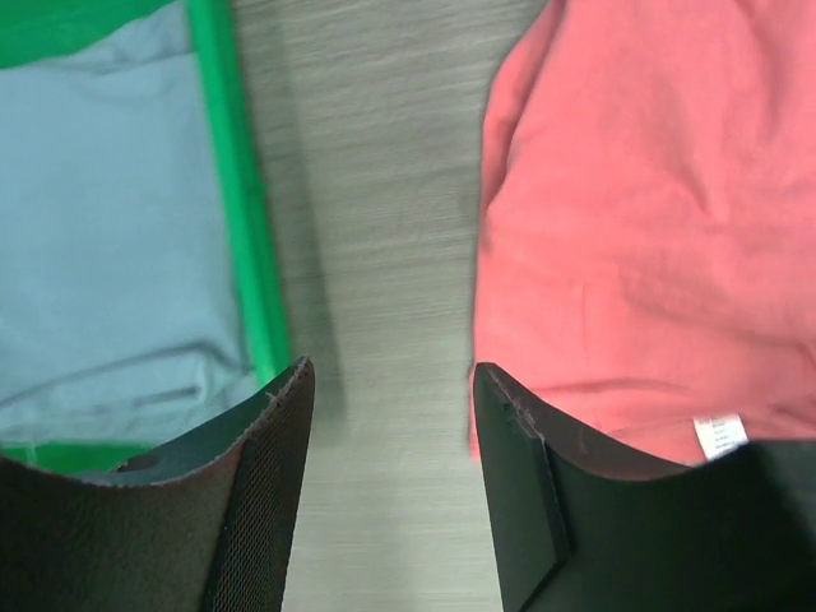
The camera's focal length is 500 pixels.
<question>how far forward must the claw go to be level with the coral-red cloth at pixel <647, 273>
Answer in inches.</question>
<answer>4.7 inches</answer>
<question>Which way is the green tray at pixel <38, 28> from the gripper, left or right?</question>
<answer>left</answer>
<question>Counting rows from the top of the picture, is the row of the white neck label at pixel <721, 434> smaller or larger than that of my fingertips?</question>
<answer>larger</answer>
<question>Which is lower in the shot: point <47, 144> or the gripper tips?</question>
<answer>the gripper tips</answer>
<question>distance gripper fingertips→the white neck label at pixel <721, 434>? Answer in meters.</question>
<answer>0.250 meters</answer>
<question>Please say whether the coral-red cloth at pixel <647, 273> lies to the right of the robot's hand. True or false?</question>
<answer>true</answer>
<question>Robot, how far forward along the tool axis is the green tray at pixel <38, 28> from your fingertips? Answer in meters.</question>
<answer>0.279 meters</answer>
